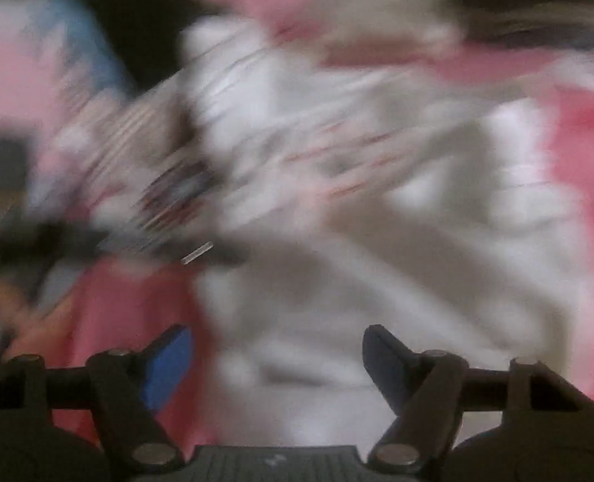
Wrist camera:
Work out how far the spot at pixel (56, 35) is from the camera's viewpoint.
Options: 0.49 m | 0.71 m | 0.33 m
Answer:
0.49 m
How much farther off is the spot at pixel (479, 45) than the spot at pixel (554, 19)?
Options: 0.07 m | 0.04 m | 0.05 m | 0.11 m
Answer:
0.11 m
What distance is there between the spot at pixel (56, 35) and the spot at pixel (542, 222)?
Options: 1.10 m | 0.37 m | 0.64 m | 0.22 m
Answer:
0.64 m
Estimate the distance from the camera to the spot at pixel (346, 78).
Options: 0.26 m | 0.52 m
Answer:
0.52 m
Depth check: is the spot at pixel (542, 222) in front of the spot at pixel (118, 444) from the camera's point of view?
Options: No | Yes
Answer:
No
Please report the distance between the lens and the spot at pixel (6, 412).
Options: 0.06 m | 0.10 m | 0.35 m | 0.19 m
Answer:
0.06 m
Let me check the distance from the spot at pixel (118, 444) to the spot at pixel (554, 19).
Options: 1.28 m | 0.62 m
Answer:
0.62 m
